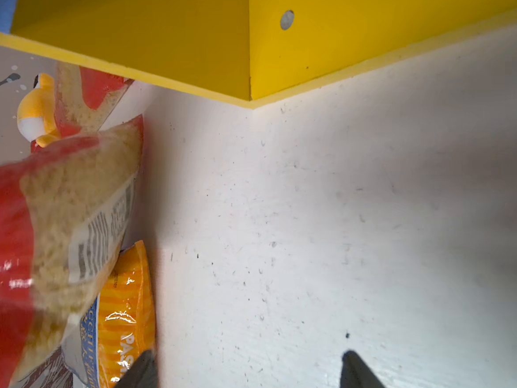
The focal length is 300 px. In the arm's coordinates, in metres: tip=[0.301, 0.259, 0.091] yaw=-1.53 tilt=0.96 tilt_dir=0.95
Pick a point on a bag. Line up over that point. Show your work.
Bag: pixel (31, 222)
Spot straight below the gripper: (365, 311)
Error right in the image ≈ -0.177 m
Error up in the image ≈ 0.039 m
Image right, in the arm's axes = (cos(yaw), sin(yaw)) = (cos(-1.53), sin(-1.53)) = (0.041, -0.999)
Image up, in the arm's axes = (-sin(yaw), cos(yaw)) = (0.999, 0.041)
Move = error right × image right + error up × image up = -0.177 × (0.041, -0.999) + 0.039 × (0.999, 0.041) = (0.032, 0.178) m
New position = tip + move = (0.301, 0.259) + (0.032, 0.178) = (0.333, 0.437) m
Distance to move = √(0.032² + 0.178²) = 0.181 m
Lined up to begin with (within 0.02 m)? 0.181 ≥ 0.02, so no
